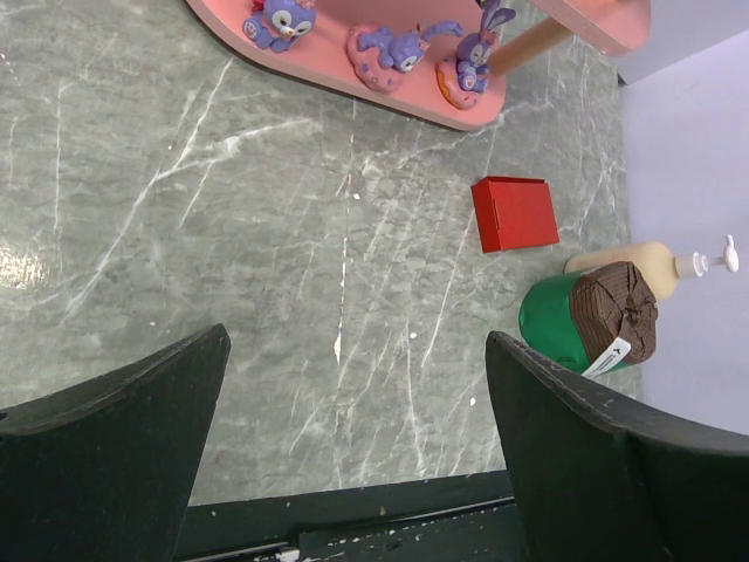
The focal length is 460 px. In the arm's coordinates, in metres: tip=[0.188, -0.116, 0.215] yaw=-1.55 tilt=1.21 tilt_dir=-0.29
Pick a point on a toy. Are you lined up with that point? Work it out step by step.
Toy: pixel (276, 24)
Going straight down, the gripper lands at: (167, 358)
Error right in the picture: about 0.029 m
Error up in the picture: about 0.233 m
Picture right, in the arm's axes = (cos(yaw), sin(yaw)) = (cos(-1.55), sin(-1.55)) = (0.021, -1.000)
Picture up, in the arm's axes = (-sin(yaw), cos(yaw)) = (1.000, 0.021)
Move = error right * picture right + error up * picture up = 0.029 * (0.021, -1.000) + 0.233 * (1.000, 0.021) = (0.234, -0.024) m
Target = tip + move = (0.188, -0.116) + (0.234, -0.024) = (0.422, -0.140) m
Length of the move = sqrt(0.234^2 + (-0.024)^2) = 0.235 m
Lined up (within 0.02 m)? 0.235 >= 0.02, so no
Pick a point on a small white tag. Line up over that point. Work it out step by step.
Small white tag: pixel (620, 348)
Going straight down, the gripper lands at: (167, 358)
Error right in the picture: about 0.405 m
Error up in the picture: about 0.025 m
Picture right, in the arm's axes = (cos(yaw), sin(yaw)) = (cos(-1.55), sin(-1.55)) = (0.021, -1.000)
Picture up, in the arm's axes = (-sin(yaw), cos(yaw)) = (1.000, 0.021)
Move = error right * picture right + error up * picture up = 0.405 * (0.021, -1.000) + 0.025 * (1.000, 0.021) = (0.034, -0.404) m
Target = tip + move = (0.188, -0.116) + (0.034, -0.404) = (0.222, -0.520) m
Length of the move = sqrt(0.034^2 + (-0.404)^2) = 0.405 m
Lined up to begin with (within 0.02 m)? 0.405 >= 0.02, so no
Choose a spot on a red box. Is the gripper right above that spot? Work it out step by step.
Red box: pixel (516, 219)
Going straight down, the gripper lands at: (167, 358)
Error right in the picture: about 0.361 m
Error up in the picture: about 0.178 m
Picture right, in the arm's axes = (cos(yaw), sin(yaw)) = (cos(-1.55), sin(-1.55)) = (0.021, -1.000)
Picture up, in the arm's axes = (-sin(yaw), cos(yaw)) = (1.000, 0.021)
Move = error right * picture right + error up * picture up = 0.361 * (0.021, -1.000) + 0.178 * (1.000, 0.021) = (0.186, -0.357) m
Target = tip + move = (0.188, -0.116) + (0.186, -0.357) = (0.374, -0.473) m
Length of the move = sqrt(0.186^2 + (-0.357)^2) = 0.403 m
Lined up (within 0.02 m)? 0.403 >= 0.02, so no
